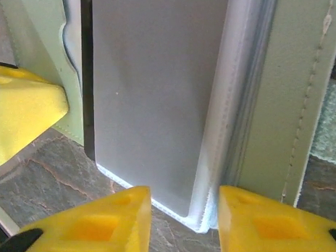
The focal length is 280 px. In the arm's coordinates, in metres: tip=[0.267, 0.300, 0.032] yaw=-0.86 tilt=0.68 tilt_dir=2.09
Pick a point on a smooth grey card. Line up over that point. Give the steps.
Smooth grey card: at (155, 65)
Going straight down, the gripper lands at: (190, 194)
Gap right in the image ≈ -0.012 m
Gap up in the image ≈ 0.043 m
Image right, in the arm's axes = (cos(yaw), sin(yaw)) = (cos(-0.86), sin(-0.86)) = (0.652, -0.758)
Image up, in the arm's axes = (-sin(yaw), cos(yaw)) = (0.758, 0.652)
Move = gap right × image right + gap up × image up = -0.012 × (0.652, -0.758) + 0.043 × (0.758, 0.652) = (0.025, 0.037) m
Target = tip + move = (0.267, 0.300) + (0.025, 0.037) = (0.292, 0.337) m
Length of the move = √(0.025² + 0.037²) = 0.045 m
Lined up before moving (within 0.02 m)? 0.045 ≥ 0.02, so no
